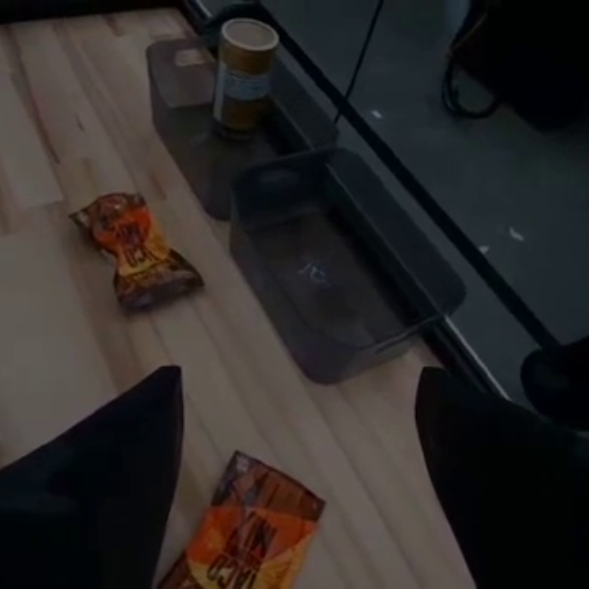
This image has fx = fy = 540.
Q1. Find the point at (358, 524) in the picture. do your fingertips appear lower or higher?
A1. higher

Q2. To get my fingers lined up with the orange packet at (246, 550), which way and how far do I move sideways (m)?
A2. 0.017 left

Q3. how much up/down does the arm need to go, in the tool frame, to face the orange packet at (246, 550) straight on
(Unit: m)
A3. 0.230 down

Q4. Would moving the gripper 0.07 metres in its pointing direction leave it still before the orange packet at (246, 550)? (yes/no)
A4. yes

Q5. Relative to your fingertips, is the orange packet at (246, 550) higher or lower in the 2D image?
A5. lower

